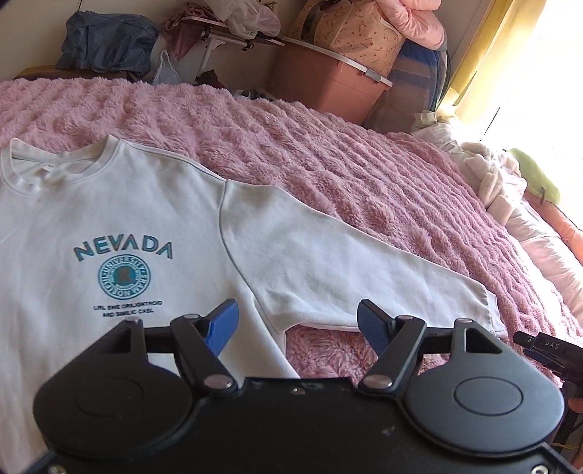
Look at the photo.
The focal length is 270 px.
Operator: The point at (198, 50) — depth (cm)? Roughly is fine. Say it as you would aloud.
Robot: One hundred fifteen centimetres
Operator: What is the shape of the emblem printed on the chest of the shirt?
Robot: Round
Operator: Camera-to-point at (128, 59) range (cm)? Roughly is fine. Say it as you would aloud.
Robot: Eighty-seven centimetres
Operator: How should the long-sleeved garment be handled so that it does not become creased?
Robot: Smooth it flat and fold it neatly.
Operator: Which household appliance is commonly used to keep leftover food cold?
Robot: A refrigerator
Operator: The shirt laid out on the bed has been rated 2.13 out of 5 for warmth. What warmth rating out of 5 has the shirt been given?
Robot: 2.13 out of 5
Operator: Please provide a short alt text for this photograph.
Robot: A pale long-sleeved shirt is spread out on a fluffy pink bedspread in front of black gripper jaws.
